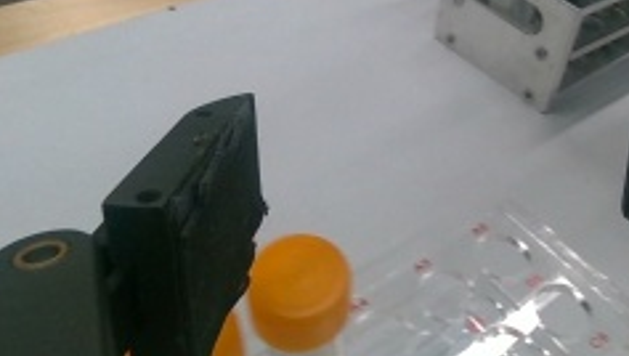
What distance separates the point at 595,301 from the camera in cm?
16.6

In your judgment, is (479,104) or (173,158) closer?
(173,158)

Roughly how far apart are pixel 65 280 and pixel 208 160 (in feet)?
0.080

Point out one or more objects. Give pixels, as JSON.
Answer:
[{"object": "clear plastic rack", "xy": [513, 317]}]

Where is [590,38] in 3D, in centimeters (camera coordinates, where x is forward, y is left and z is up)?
(31.0, -15.9, 8.0)

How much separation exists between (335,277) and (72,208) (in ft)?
0.687

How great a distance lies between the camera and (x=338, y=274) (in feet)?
0.378

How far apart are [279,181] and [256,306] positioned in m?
0.187

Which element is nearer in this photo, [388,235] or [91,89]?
[388,235]

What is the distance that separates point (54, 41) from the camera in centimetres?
38.5

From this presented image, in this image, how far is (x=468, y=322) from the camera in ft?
0.540

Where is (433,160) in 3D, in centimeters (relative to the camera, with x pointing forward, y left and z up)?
(30.8, -6.5, 0.9)

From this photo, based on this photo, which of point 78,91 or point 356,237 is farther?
point 78,91

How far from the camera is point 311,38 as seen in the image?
1.280ft

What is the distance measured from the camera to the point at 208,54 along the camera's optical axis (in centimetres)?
37.6

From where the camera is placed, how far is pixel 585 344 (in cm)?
15.8

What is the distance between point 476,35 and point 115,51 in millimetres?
231

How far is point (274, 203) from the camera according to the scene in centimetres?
29.0
